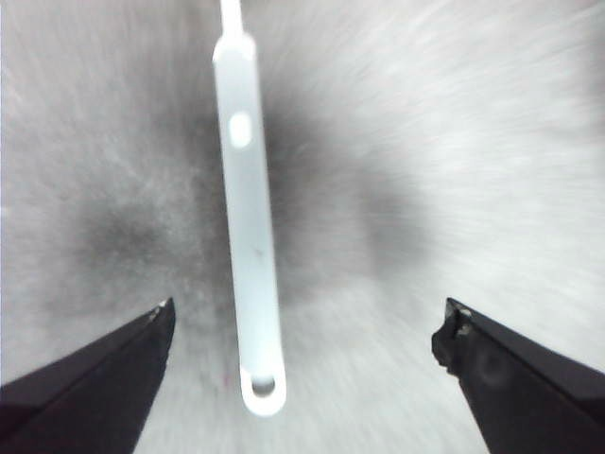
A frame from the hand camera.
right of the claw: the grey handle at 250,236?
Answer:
nope
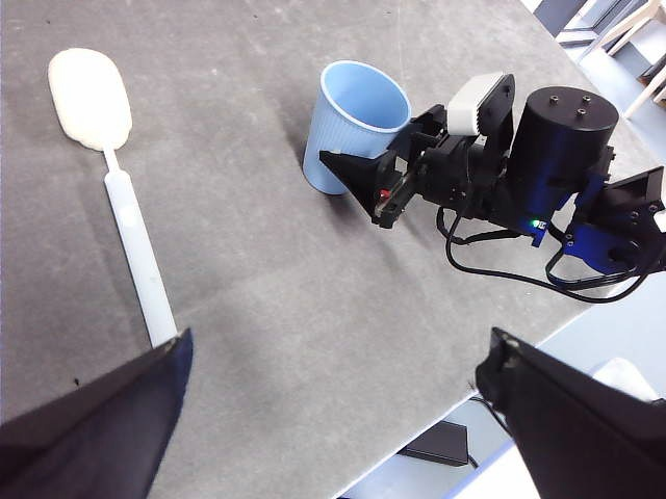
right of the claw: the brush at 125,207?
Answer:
nope
